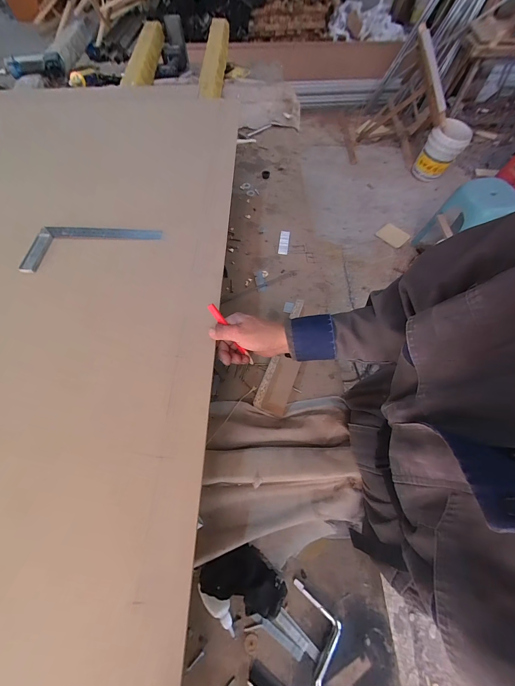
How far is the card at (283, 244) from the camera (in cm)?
86.2
